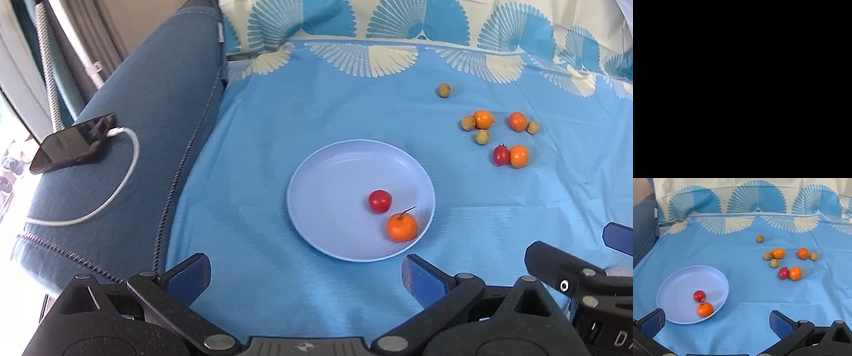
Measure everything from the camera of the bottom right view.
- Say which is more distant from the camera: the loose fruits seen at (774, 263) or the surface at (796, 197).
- The surface at (796, 197), I'd say.
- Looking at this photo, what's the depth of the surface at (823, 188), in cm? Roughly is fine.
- Its depth is about 63 cm.
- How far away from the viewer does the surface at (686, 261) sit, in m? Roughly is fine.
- It's about 0.53 m away.
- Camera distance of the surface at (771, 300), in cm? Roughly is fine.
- 39 cm, roughly.
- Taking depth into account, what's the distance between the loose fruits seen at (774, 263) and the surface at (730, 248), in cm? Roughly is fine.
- Just about 18 cm.
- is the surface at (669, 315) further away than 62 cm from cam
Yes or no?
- no
